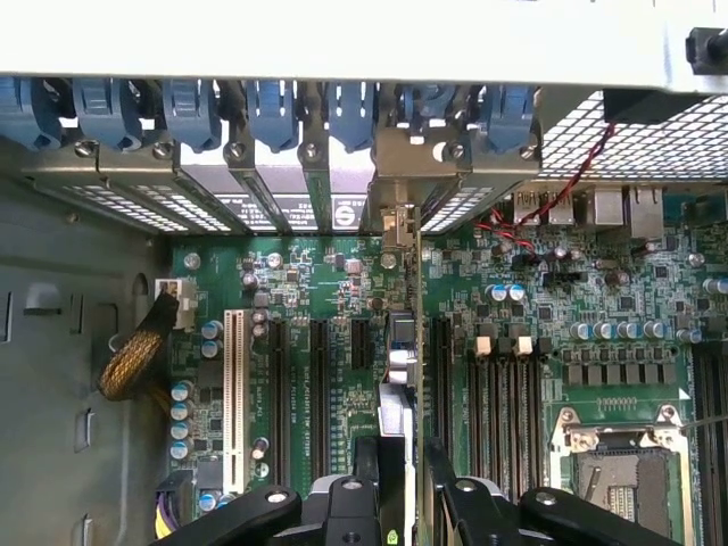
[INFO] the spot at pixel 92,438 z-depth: 6.6 inches
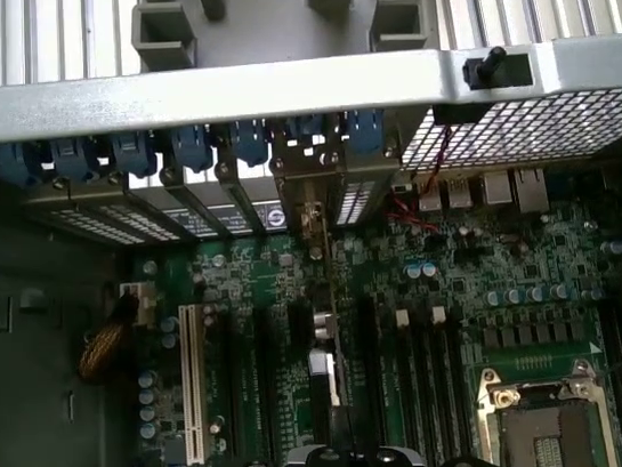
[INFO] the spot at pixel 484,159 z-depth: 9.2 inches
